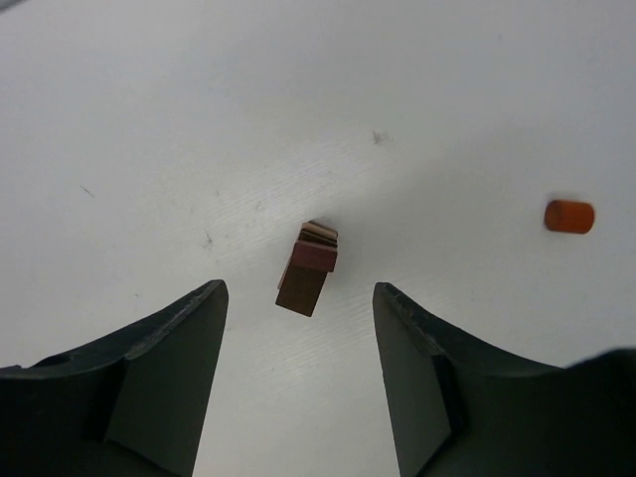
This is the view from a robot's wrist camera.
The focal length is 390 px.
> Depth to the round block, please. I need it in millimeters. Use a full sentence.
Seen from the camera, the round block lies at a depth of 337mm.
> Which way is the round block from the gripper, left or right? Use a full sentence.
To center on the round block, the arm must translate right.
